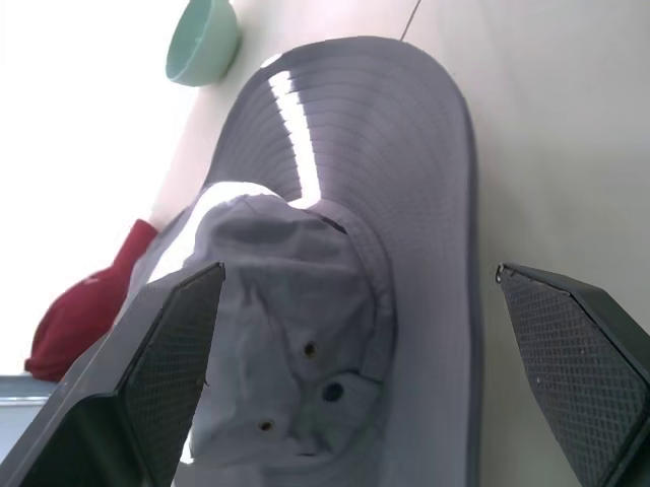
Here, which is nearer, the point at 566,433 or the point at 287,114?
the point at 566,433

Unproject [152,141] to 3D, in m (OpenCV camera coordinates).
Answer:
(-0.313, -0.189, 0.727)

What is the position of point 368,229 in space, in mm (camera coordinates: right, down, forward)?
(23, -8, 210)

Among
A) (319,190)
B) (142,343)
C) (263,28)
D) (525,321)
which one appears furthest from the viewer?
(263,28)

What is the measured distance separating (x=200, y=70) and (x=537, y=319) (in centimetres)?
51.1

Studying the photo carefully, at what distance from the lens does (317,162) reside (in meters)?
0.249

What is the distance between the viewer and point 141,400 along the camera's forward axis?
6.2 centimetres

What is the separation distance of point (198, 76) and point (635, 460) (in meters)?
0.548

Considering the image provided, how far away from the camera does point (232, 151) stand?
32.3cm

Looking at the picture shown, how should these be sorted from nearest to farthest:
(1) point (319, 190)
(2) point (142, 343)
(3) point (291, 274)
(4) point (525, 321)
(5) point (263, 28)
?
1. (2) point (142, 343)
2. (4) point (525, 321)
3. (3) point (291, 274)
4. (1) point (319, 190)
5. (5) point (263, 28)

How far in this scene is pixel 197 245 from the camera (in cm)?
17.0

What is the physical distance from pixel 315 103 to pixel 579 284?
200mm

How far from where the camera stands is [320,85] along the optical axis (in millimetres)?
239

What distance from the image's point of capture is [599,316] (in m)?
0.068

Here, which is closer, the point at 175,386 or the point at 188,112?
the point at 175,386

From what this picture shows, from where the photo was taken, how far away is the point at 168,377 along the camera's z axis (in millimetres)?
70

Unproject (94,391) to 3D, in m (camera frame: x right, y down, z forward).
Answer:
(-0.032, 0.021, 0.056)

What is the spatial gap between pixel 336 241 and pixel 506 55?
0.134 metres

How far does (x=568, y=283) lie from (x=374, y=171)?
14.3 centimetres

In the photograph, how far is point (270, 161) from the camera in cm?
28.3

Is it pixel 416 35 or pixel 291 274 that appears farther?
pixel 416 35

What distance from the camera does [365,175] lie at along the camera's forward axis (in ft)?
0.713

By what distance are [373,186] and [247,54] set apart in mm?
379
